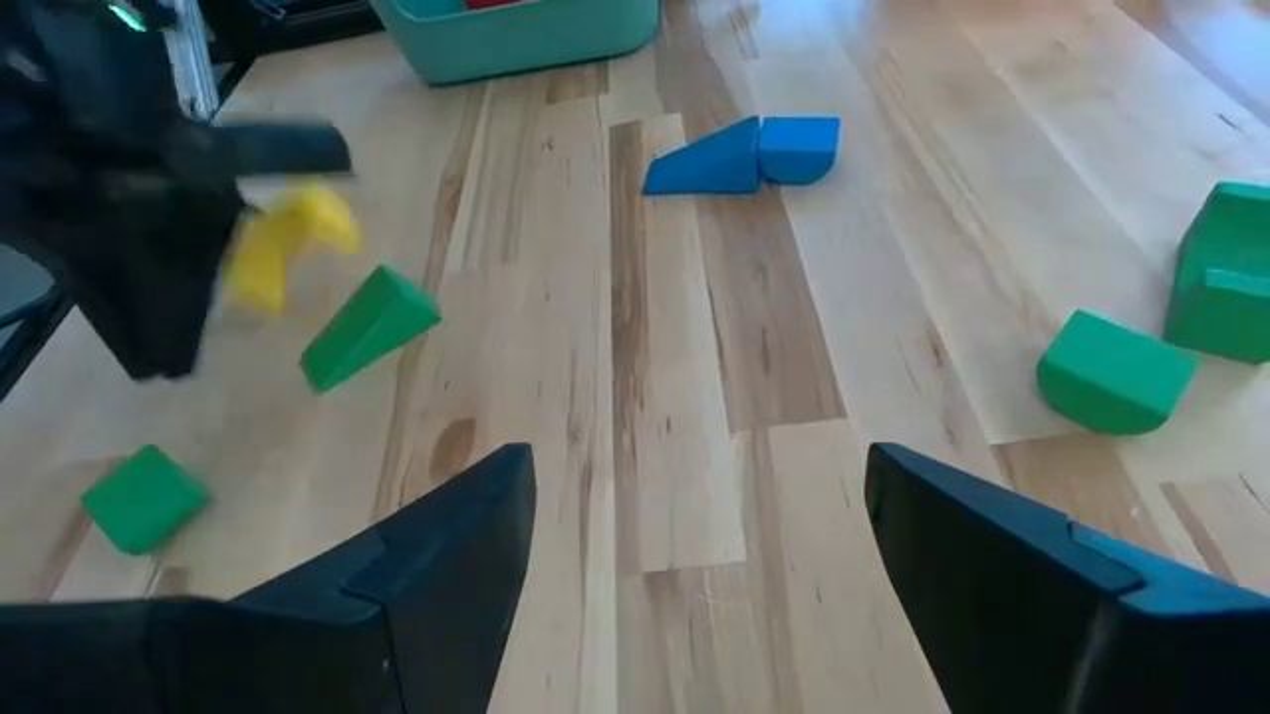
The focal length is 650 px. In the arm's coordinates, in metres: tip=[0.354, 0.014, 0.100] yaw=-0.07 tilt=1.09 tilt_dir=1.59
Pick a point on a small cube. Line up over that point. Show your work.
Small cube: at (147, 496)
Going straight down, the gripper lands at: (746, 665)
Gap right in the picture ~ -0.219 m
Gap up in the picture ~ 0.063 m
Picture right, in the arm's axes = (cos(yaw), sin(yaw)) = (cos(-0.07), sin(-0.07)) = (0.998, -0.070)
Picture up, in the arm's axes = (-sin(yaw), cos(yaw)) = (0.070, 0.998)
Move = gap right * picture right + gap up * picture up = -0.219 * (0.998, -0.070) + 0.063 * (0.070, 0.998) = (-0.214, 0.078) m
Goal = tip + move = (0.354, 0.014) + (-0.214, 0.078) = (0.140, 0.092) m
Length of the move = sqrt((-0.214)**2 + 0.078**2) = 0.228 m
Lined up before moving (within 0.02 m)? 0.228 >= 0.02, so no
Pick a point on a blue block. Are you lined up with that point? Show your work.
Blue block: at (711, 167)
Going straight down, the gripper lands at: (746, 665)
Gap right in the picture ~ 0.006 m (as if seen from straight overhead; perspective puts the point's pixel left of the landing spot)
Gap up in the picture ~ 0.231 m
Picture right, in the arm's axes = (cos(yaw), sin(yaw)) = (cos(-0.07), sin(-0.07)) = (0.998, -0.070)
Picture up, in the arm's axes = (-sin(yaw), cos(yaw)) = (0.070, 0.998)
Move = gap right * picture right + gap up * picture up = 0.006 * (0.998, -0.070) + 0.231 * (0.070, 0.998) = (0.022, 0.230) m
Goal = tip + move = (0.354, 0.014) + (0.022, 0.230) = (0.376, 0.244) m
Length of the move = sqrt(0.022**2 + 0.230**2) = 0.231 m
Lined up (within 0.02 m)? 0.231 >= 0.02, so no
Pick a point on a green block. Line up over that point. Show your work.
Green block: at (1114, 375)
Going straight down, the gripper lands at: (746, 665)
Gap right in the picture ~ 0.126 m
Gap up in the picture ~ 0.074 m
Picture right, in the arm's axes = (cos(yaw), sin(yaw)) = (cos(-0.07), sin(-0.07)) = (0.998, -0.070)
Picture up, in the arm's axes = (-sin(yaw), cos(yaw)) = (0.070, 0.998)
Move = gap right * picture right + gap up * picture up = 0.126 * (0.998, -0.070) + 0.074 * (0.070, 0.998) = (0.131, 0.065) m
Goal = tip + move = (0.354, 0.014) + (0.131, 0.065) = (0.485, 0.079) m
Length of the move = sqrt(0.131**2 + 0.065**2) = 0.146 m
Lined up before moving (within 0.02 m)? 0.146 >= 0.02, so no
